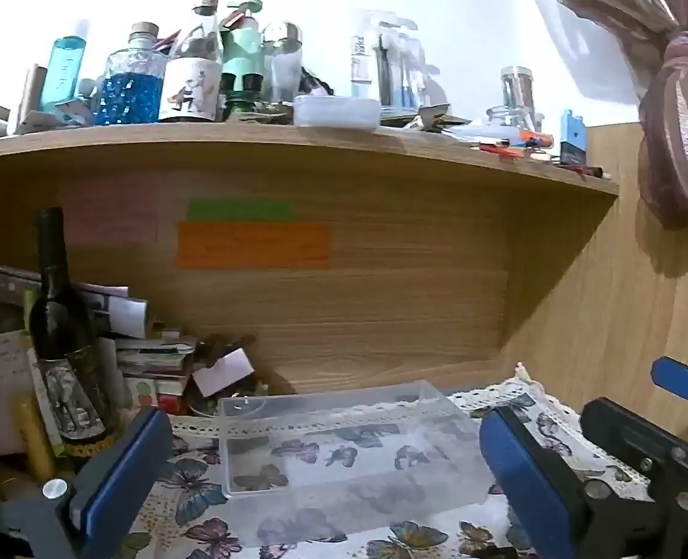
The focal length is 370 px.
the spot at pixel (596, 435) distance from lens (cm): 11.6
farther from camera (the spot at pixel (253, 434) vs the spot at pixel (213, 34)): spot at pixel (253, 434)
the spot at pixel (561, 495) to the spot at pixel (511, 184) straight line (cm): 46.3
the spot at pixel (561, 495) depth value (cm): 6.1
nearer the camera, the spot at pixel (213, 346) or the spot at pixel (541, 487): spot at pixel (541, 487)
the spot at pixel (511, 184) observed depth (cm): 45.1
